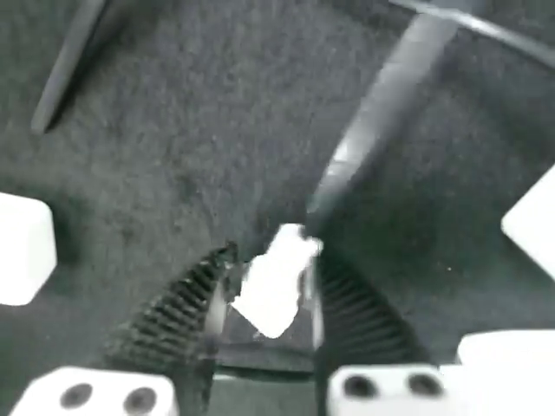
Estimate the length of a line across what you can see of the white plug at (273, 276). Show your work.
True span ≈ 1.8 cm
Opposite edges: (248, 266), (299, 287)
Apparent span = √((299 - 248)² + (287 - 266)²) = 55 px
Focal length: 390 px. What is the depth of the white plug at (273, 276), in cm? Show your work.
Distance from the camera = focal length · true span / apparent span = 390 · 1.8 / 55 = 12.8 cm
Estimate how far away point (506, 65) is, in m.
0.104
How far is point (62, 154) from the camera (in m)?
0.124
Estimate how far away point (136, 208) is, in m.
0.131
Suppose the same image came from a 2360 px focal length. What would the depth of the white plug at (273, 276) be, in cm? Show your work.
Distance from the camera = focal length · true span / apparent span = 2360 · 1.8 / 55 = 77.2 cm
